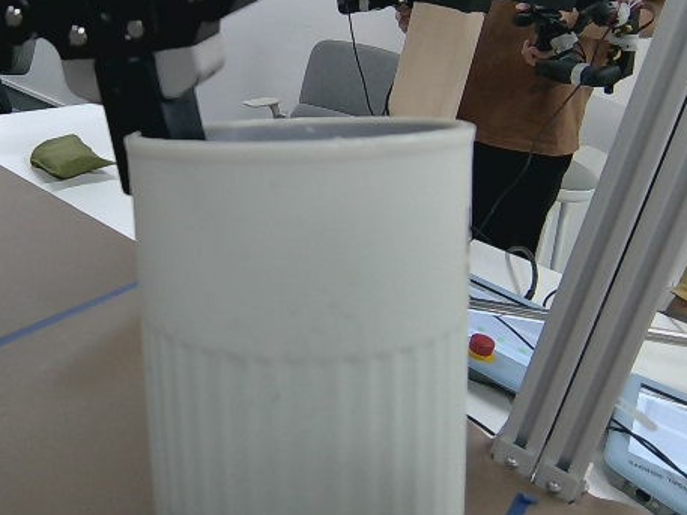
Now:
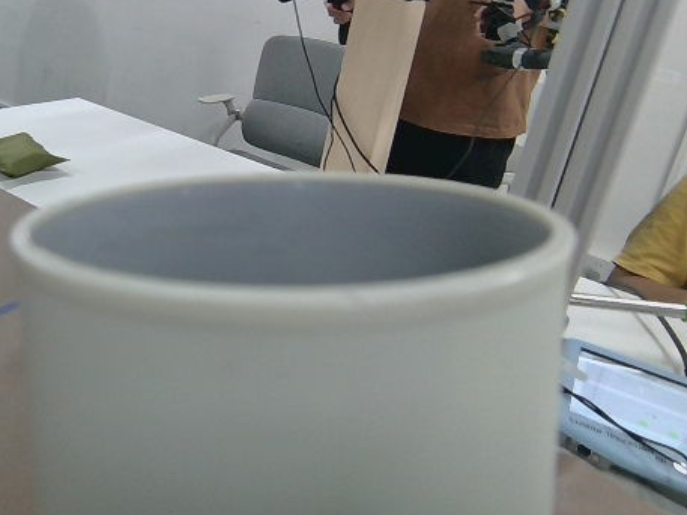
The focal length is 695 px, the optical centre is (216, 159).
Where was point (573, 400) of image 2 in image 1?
[632, 440]
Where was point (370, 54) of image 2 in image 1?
[425, 66]
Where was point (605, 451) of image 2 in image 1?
[666, 498]
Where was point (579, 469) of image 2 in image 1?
out of view
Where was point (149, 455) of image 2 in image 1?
out of view
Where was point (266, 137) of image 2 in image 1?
hidden
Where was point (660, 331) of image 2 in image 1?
out of view
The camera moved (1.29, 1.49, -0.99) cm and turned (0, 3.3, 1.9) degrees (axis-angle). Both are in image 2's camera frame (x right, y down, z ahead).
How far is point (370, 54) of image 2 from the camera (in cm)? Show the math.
In image 1: (425, 66)
Lens distortion: small
Without the rotation = (425, 66) rotated by (0, -3.3, -1.9) degrees = (379, 61)
Shift in x = 379 - 370 = 9 px, too small to triangulate
Depth ~ 122.7 cm
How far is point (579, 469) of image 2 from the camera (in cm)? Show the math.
In image 1: out of view, so can't triangulate
Depth ~ 55.2 cm
